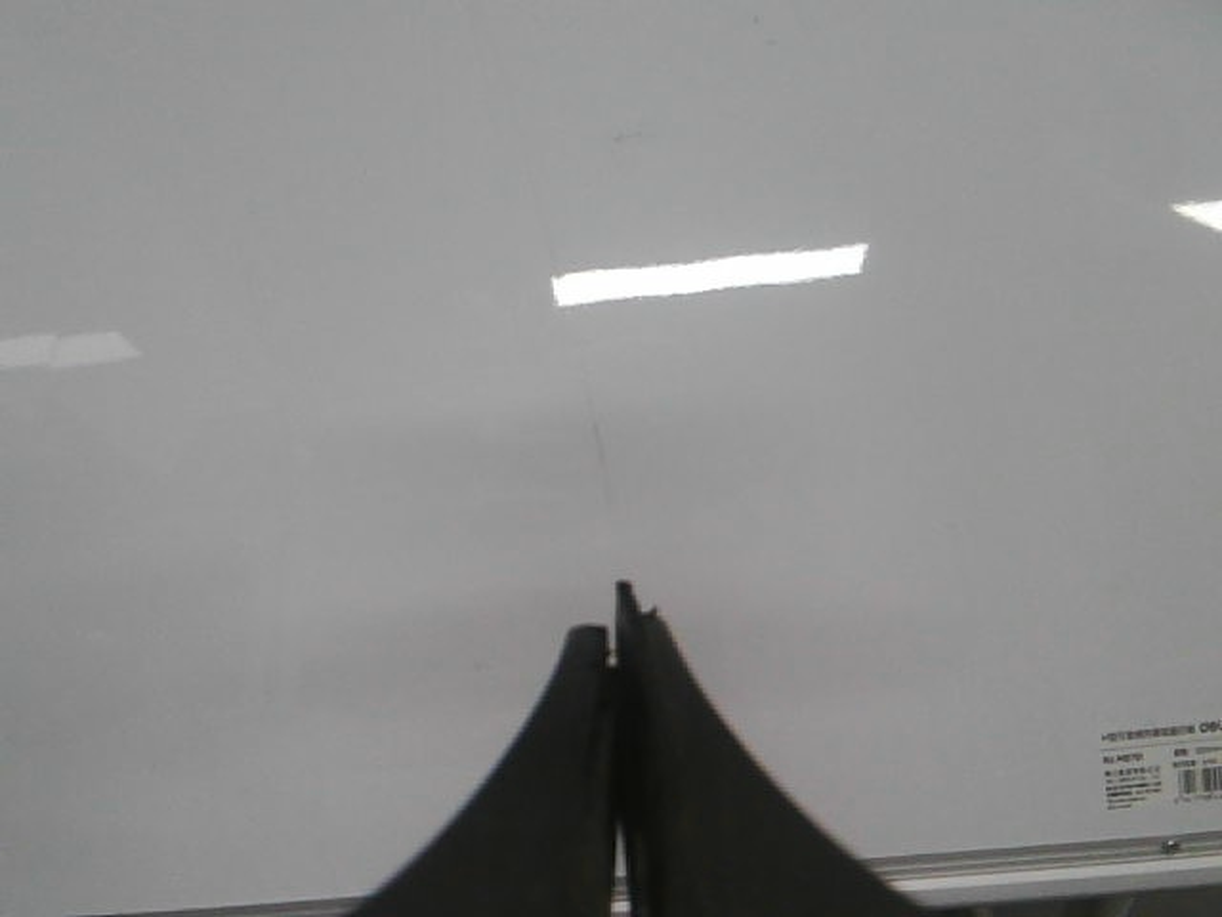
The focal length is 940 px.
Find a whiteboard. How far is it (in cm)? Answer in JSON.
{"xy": [289, 575], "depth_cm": 32.5}
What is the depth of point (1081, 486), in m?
0.311
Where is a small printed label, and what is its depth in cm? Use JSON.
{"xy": [1163, 770], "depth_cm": 32.6}
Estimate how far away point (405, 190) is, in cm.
30.4
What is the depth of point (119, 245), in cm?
31.2
